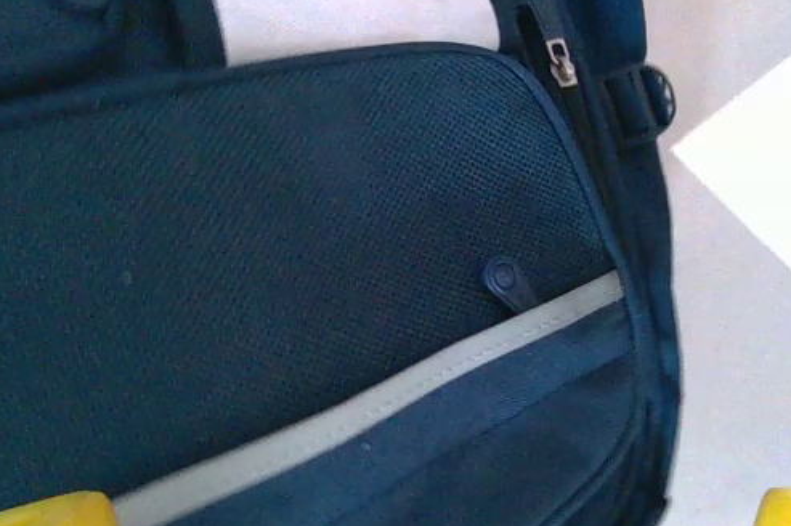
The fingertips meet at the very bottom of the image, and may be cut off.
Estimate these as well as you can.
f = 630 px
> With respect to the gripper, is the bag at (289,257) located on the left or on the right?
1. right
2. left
2. left
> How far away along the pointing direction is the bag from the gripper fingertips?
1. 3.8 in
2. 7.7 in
1. 3.8 in
